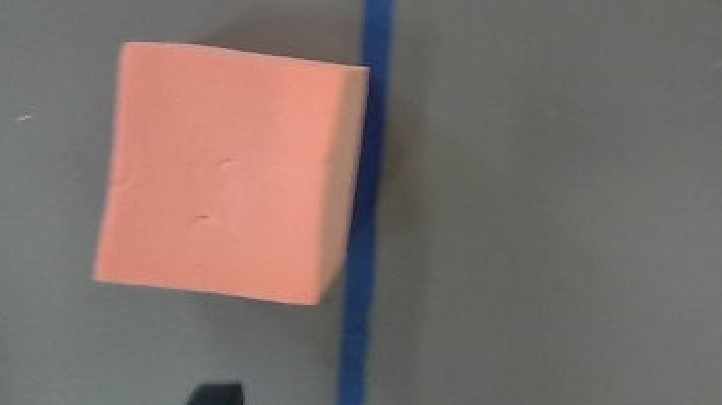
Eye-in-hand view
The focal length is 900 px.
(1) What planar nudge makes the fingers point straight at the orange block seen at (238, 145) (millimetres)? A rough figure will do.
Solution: left 66, up 32
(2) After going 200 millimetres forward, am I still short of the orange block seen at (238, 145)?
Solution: no
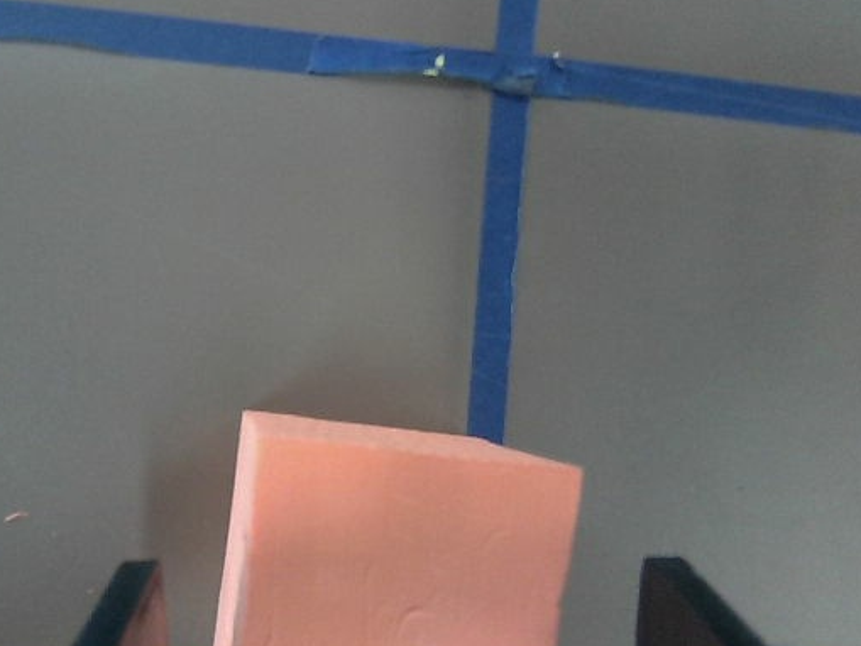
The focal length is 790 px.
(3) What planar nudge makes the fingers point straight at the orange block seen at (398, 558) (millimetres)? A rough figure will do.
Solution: left 1, up 16
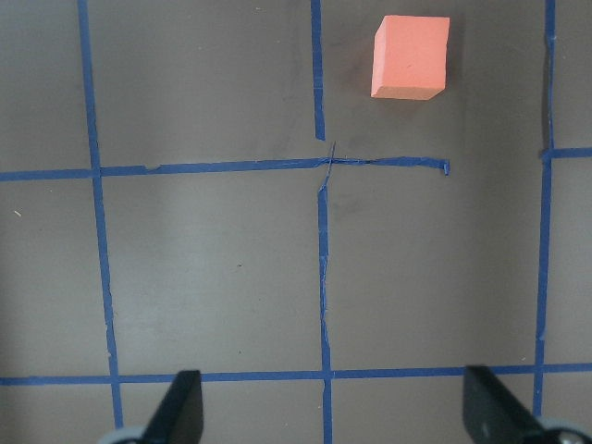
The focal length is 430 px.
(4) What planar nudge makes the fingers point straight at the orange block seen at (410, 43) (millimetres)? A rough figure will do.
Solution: right 87, up 195
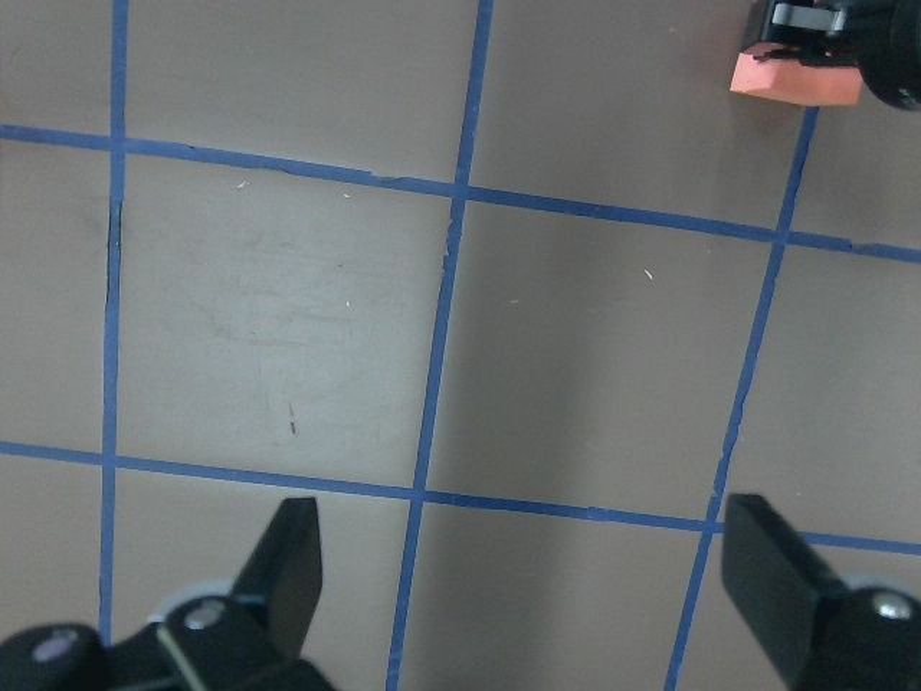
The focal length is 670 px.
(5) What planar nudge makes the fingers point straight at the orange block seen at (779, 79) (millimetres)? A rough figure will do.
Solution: right 174, up 146
